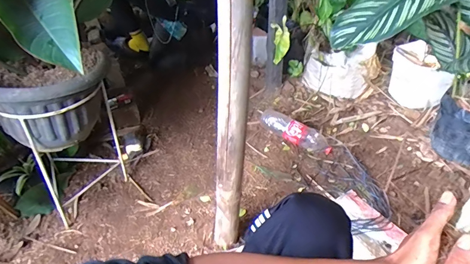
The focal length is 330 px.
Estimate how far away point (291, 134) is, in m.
1.34
